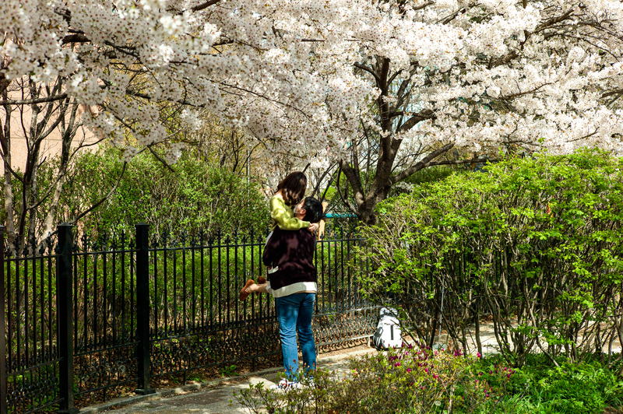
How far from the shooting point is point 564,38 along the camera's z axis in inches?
384

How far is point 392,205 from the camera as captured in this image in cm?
618

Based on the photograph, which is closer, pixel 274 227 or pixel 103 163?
pixel 274 227

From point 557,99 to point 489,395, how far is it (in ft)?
22.1

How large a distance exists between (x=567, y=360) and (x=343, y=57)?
4.54 metres

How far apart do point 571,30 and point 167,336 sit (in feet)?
26.8

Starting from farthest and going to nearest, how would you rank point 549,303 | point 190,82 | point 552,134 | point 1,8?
point 552,134 > point 549,303 > point 190,82 > point 1,8

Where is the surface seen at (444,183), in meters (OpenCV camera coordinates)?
(1.57, -0.28, 6.30)

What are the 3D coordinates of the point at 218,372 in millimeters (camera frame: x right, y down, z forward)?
(-1078, 1917, 6152)

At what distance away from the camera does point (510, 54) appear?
866cm

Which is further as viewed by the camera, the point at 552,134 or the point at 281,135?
the point at 552,134

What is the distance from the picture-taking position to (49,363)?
14.7 ft

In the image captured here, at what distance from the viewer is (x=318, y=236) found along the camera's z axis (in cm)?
664

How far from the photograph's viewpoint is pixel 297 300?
15.6ft

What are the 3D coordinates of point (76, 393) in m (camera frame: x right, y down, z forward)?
(-2.10, 1.67, 4.75)

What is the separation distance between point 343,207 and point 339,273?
2.60 metres

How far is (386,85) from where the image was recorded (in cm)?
848

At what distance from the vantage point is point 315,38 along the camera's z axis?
577cm

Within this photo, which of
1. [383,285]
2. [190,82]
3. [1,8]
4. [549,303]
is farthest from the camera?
[383,285]

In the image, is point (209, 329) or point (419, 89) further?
point (419, 89)

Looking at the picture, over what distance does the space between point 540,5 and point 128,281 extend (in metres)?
7.62

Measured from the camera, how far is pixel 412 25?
7.11 m

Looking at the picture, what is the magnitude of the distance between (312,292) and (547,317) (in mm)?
2042
